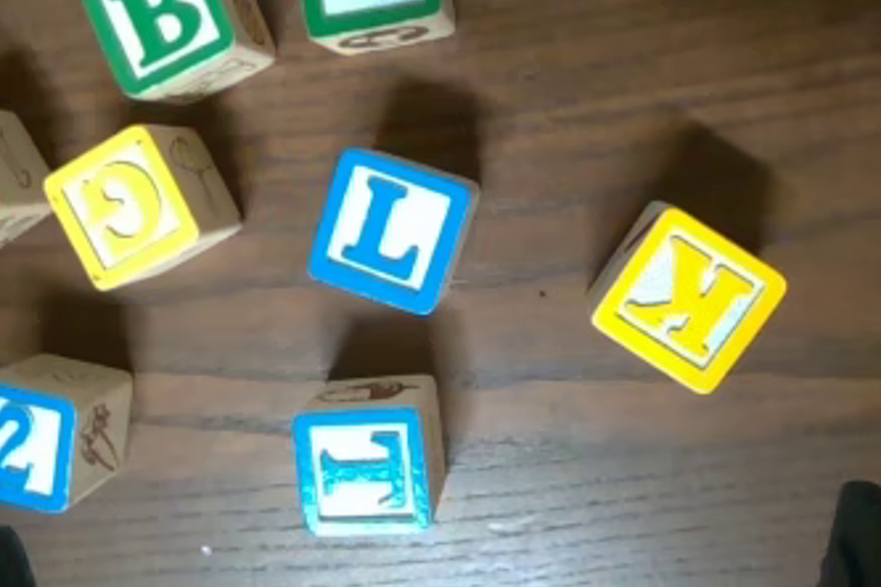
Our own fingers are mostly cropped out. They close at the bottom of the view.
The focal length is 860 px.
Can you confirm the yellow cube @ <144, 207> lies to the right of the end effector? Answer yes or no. No.
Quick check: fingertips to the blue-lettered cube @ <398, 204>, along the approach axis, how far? Approx. 105 mm.
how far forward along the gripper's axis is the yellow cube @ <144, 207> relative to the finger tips Approx. 114 mm.
